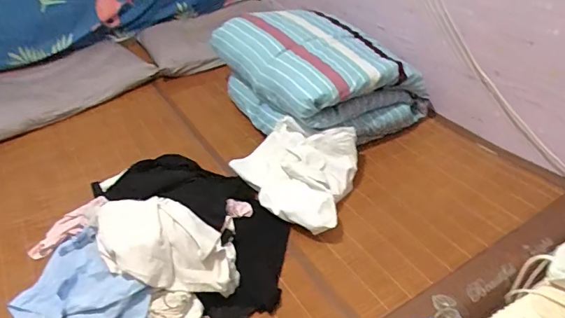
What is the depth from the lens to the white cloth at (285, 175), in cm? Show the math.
Edge pixels: (228, 164), (357, 163)
Physical span across the view ~ 36.8 cm
Apparent span = sqrt((357 - 228)**2 + (164 - 163)**2) = 129 px
Focal length ~ 440 px
Distance = focal length * physical span / apparent span = 440 * 36.8 / 129 = 125.5 cm
